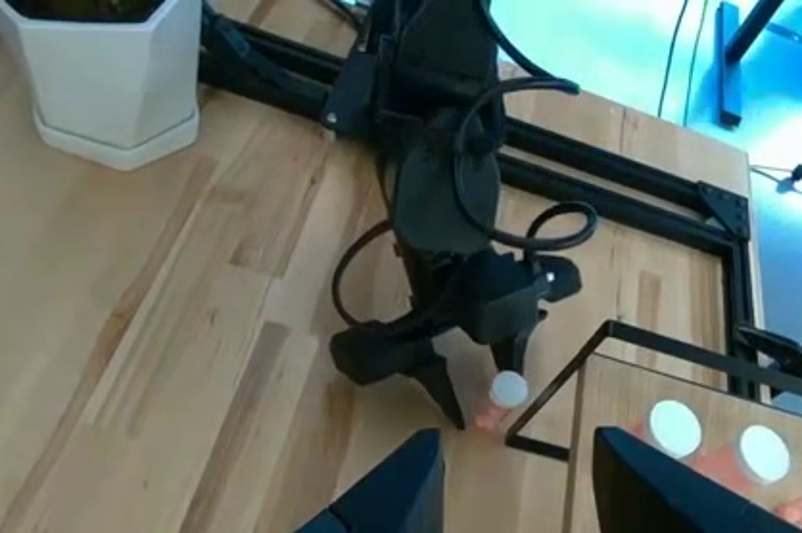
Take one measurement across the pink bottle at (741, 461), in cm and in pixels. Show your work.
Physical span ≈ 2.3 cm
Edge pixels: (731, 443), (756, 486)
Apparent span = √((756 - 731)² + (486 - 443)²) = 50 px
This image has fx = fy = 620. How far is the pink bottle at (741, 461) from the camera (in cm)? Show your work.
Depth = focal length · physical span / apparent span = 620 · 2.3 / 50 = 28.5 cm
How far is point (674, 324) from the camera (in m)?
0.599
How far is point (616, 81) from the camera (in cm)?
224.4
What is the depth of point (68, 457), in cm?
39.9
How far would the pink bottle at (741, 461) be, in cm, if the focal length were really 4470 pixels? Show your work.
Depth = focal length · physical span / apparent span = 4470 · 2.3 / 50 = 205.6 cm
